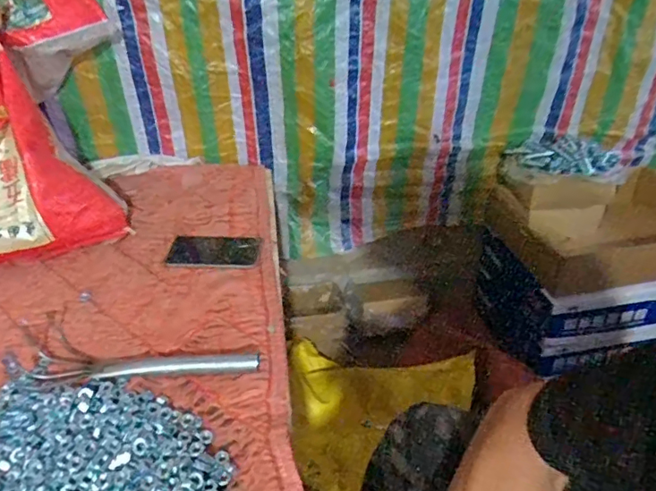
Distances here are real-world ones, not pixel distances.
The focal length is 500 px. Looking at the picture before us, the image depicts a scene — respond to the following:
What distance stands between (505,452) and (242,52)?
2.463 ft

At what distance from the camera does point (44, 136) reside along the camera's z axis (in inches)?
30.03

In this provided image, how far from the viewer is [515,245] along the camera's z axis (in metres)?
1.167

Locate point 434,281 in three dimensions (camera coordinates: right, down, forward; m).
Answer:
(0.267, 0.088, 1.310)

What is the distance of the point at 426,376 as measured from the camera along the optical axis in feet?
3.785

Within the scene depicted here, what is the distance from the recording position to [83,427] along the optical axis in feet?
1.810

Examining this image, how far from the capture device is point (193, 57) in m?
0.868

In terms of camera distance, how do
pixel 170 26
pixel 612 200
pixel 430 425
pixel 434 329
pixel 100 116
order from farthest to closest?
pixel 434 329, pixel 612 200, pixel 100 116, pixel 170 26, pixel 430 425

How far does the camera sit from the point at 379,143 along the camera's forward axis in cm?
105.5

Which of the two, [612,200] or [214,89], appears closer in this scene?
[214,89]

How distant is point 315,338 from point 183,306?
0.586 meters

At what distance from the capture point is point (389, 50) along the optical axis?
0.913 meters

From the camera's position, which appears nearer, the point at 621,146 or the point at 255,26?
the point at 255,26

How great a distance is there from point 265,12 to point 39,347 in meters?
0.624

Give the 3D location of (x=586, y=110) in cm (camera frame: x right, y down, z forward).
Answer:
(61.4, -32.5, 123.3)

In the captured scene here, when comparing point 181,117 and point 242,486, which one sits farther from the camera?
point 181,117

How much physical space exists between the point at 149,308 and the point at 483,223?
77.5 cm

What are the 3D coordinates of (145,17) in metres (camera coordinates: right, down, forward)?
(-0.317, -0.396, 0.821)

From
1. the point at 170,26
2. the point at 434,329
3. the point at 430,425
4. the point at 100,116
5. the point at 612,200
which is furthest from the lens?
the point at 434,329

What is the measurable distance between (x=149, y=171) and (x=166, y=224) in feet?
0.588

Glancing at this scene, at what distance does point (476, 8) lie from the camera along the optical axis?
849 mm

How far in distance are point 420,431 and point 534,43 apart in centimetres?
81.6

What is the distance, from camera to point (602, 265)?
114.4 centimetres
